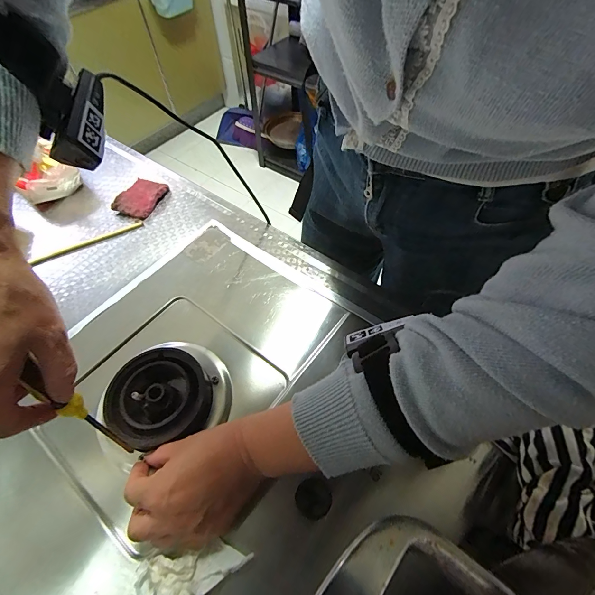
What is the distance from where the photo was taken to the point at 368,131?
0.880 feet

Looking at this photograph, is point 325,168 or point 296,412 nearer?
point 296,412

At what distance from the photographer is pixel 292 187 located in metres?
1.953

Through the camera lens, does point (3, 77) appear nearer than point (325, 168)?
Yes

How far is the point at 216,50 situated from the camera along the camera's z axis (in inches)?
80.24

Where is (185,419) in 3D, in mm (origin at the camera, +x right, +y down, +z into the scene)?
(-111, 120, 330)

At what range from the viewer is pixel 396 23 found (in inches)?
6.39

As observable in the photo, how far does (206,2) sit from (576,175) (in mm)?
2304

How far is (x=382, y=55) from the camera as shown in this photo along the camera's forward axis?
194 mm

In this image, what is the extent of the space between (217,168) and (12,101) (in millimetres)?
2039

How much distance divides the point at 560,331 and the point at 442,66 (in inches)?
5.61

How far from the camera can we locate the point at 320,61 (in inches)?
11.53

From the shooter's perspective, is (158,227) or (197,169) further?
(197,169)

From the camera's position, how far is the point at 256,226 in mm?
526

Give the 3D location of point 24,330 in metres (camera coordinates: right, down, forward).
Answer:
(-0.167, 0.020, 0.205)

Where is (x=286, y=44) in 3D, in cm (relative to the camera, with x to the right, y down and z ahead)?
(-5.1, -120.3, 159.3)

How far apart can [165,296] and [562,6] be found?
0.433 metres

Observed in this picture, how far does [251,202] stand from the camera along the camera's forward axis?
1762 mm

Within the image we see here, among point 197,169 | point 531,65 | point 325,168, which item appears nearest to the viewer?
point 531,65

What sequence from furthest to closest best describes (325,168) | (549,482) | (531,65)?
(325,168)
(549,482)
(531,65)

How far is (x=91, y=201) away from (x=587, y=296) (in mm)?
704

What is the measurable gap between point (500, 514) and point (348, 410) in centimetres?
23.9

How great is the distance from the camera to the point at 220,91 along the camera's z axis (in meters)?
2.224
